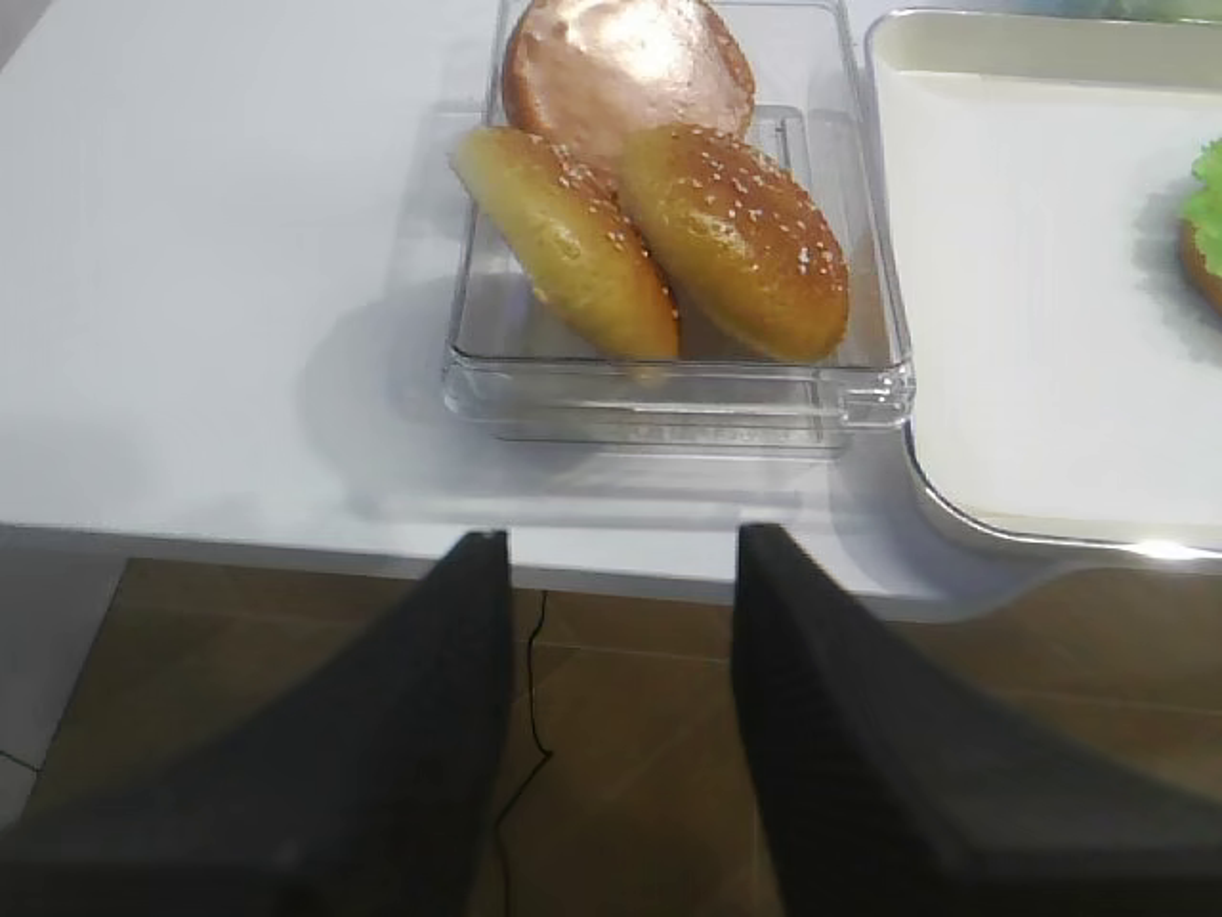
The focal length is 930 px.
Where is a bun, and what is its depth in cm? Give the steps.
Position in the image: (736, 237)
Edge pixels: (638, 129), (839, 341)
Size in the image = sqrt((839 - 638)^2 + (341 - 129)^2) = 292 px
Physical size: about 9.4 cm
Depth = focal length * physical size / size in the image = 930 * 9.4 / 292 = 29.9 cm
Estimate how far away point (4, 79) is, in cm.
46.2
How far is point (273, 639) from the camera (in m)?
1.149
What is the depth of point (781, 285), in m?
0.281
